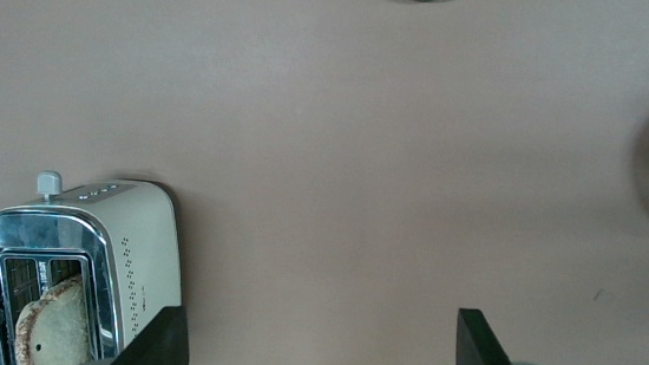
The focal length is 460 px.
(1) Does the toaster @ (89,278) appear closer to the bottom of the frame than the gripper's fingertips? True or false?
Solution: false
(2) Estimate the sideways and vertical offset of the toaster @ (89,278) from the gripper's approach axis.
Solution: left 27.3cm and down 9.0cm
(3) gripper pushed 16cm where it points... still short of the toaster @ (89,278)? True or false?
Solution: true
